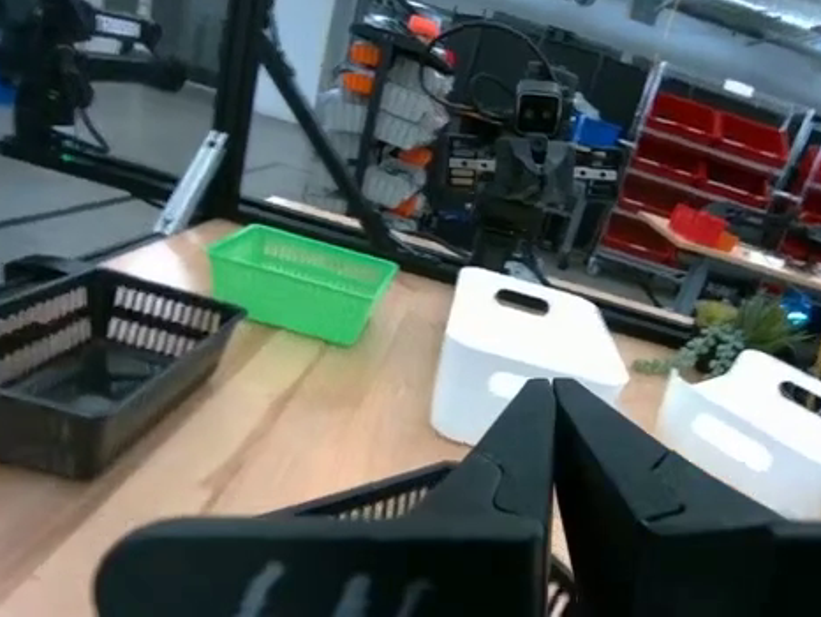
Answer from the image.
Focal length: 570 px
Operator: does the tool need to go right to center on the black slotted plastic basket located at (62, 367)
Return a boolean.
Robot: false
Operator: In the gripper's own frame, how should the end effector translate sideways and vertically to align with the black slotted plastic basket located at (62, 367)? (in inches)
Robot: The gripper should go 11.2 inches to the left and 4.3 inches down.
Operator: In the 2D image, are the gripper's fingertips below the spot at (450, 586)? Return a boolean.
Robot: False.
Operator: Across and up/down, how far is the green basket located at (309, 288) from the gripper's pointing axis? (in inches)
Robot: The alignment correction needed for the green basket located at (309, 288) in the gripper's frame is 6.5 inches to the left and 3.9 inches down.
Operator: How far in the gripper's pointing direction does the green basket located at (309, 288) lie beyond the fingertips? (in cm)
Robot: 35.1 centimeters more.
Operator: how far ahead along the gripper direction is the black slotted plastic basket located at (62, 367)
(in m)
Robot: Around 0.223 meters forward.
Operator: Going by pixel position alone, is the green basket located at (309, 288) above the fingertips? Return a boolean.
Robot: True.
